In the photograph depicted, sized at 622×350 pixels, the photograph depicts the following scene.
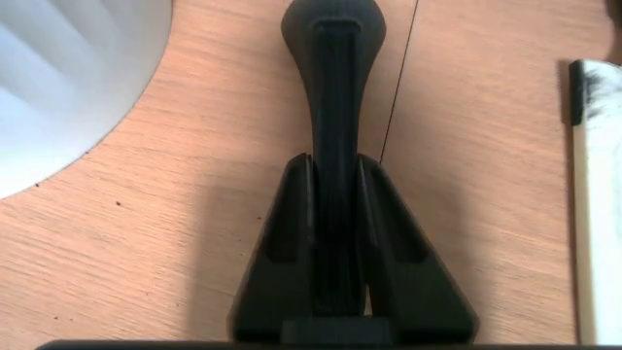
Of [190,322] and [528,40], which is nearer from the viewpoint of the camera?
[190,322]

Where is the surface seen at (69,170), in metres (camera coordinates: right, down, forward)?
(-0.108, -0.002, 0.142)

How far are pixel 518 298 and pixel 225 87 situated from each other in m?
0.16

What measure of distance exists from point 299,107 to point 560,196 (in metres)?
0.13

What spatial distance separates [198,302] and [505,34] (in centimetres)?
20.8

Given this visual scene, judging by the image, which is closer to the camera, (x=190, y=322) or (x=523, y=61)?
(x=190, y=322)

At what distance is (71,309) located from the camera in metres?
0.12

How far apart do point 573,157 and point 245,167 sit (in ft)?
0.51

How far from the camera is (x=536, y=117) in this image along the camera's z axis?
159 millimetres

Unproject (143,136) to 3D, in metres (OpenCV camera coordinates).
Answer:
(-0.078, -0.018, 0.149)

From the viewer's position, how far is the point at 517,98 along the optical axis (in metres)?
0.16

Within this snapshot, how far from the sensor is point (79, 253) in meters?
0.13

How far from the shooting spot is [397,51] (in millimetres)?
172

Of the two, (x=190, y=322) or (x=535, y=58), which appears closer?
(x=190, y=322)

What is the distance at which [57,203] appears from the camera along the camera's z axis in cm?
13.8

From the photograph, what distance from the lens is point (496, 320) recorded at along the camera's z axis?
0.416ft

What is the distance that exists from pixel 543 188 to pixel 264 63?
14.8 centimetres

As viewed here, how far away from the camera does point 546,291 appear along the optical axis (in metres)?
0.13

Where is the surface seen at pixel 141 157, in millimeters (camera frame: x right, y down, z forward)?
(-78, -8, 147)

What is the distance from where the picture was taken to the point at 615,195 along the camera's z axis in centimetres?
13.0
